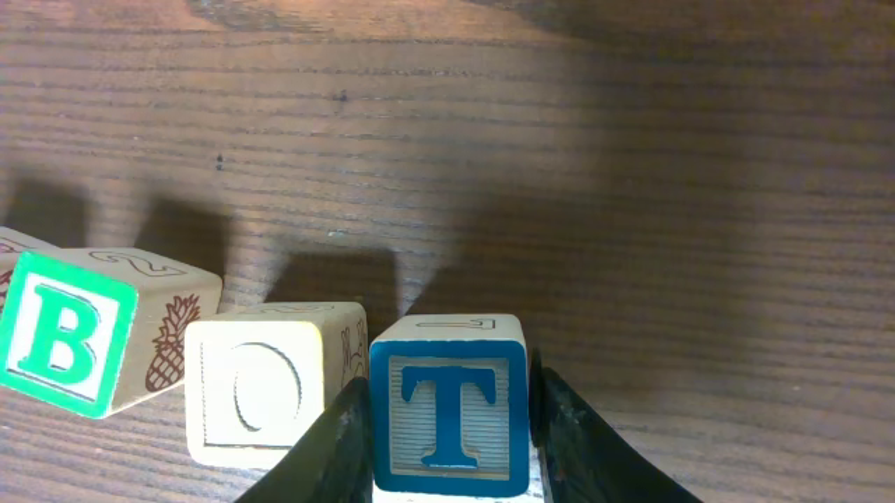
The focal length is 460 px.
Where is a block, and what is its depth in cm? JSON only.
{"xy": [449, 358], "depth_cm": 8.5}
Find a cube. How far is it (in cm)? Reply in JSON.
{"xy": [277, 351], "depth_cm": 8.9}
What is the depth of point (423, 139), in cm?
11.6
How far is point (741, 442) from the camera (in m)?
0.107
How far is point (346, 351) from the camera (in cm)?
10.1
